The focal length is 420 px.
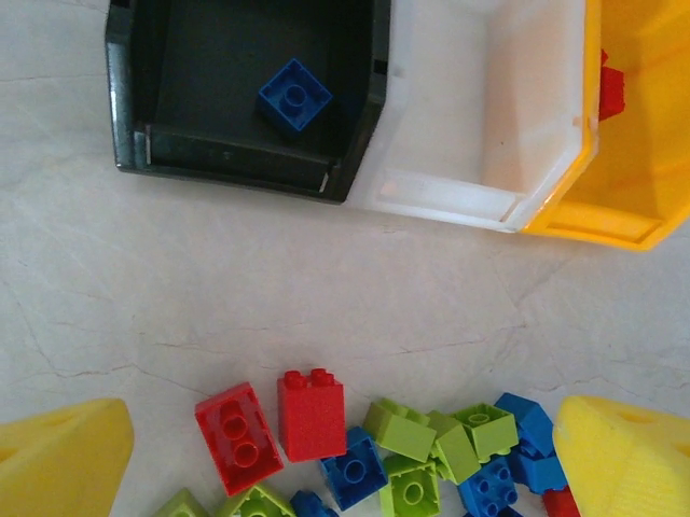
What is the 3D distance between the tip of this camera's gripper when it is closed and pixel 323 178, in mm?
160

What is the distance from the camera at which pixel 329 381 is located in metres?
0.234

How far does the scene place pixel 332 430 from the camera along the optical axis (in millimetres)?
229

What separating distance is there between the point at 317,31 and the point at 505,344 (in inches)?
9.88

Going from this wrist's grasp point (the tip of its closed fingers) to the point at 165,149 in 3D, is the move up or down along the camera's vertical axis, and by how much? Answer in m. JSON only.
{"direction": "up", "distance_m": 0.089}

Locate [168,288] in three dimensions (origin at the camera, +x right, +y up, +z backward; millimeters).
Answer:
(-96, -16, -238)

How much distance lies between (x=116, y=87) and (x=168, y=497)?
0.210 meters

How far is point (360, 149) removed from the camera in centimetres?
21.8

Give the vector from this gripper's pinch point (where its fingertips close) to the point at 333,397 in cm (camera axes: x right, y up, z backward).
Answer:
(-0.4, -4.0, -13.7)

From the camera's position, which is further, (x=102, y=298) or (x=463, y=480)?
(x=463, y=480)

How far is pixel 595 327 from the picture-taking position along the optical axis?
1.089ft

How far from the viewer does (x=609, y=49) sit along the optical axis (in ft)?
1.108

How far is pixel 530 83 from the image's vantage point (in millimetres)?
275

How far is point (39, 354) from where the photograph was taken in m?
0.216

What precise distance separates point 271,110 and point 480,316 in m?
0.196

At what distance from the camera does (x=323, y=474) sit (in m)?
0.239

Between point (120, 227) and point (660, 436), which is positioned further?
point (120, 227)

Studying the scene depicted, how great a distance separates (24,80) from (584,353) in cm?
41.0

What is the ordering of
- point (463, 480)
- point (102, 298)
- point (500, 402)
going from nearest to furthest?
point (102, 298) → point (463, 480) → point (500, 402)

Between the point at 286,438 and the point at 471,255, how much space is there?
0.573 ft

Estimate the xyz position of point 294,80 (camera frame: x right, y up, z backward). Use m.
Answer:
(-0.026, 0.107, -0.251)

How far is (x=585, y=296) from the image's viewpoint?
0.331 meters

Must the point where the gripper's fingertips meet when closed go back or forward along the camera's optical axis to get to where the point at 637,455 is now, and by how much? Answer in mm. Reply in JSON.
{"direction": "back", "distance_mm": 24}

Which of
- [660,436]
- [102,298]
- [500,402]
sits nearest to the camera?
[660,436]

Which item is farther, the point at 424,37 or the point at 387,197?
the point at 424,37

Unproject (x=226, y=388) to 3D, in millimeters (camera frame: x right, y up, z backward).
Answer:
(-65, -74, -244)

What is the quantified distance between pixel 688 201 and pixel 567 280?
3.66 inches
